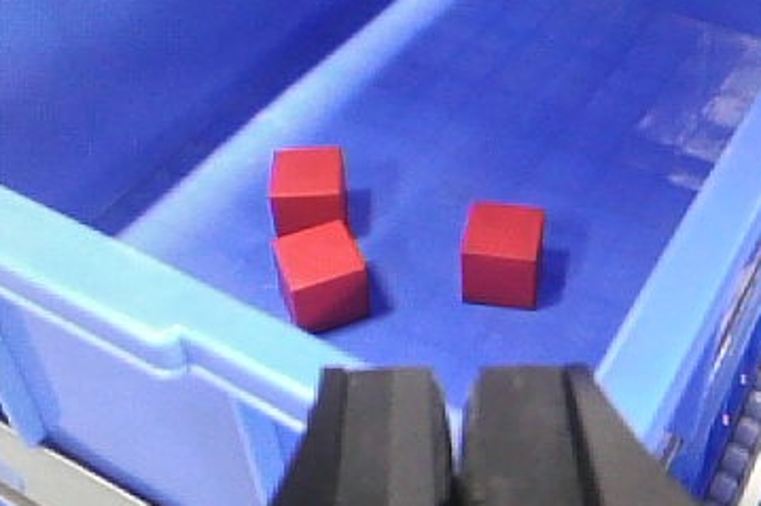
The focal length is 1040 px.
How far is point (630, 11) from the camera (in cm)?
69.4
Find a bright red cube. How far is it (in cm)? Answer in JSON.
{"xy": [308, 189], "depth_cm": 51.3}
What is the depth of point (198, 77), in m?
0.58
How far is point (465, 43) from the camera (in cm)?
67.1
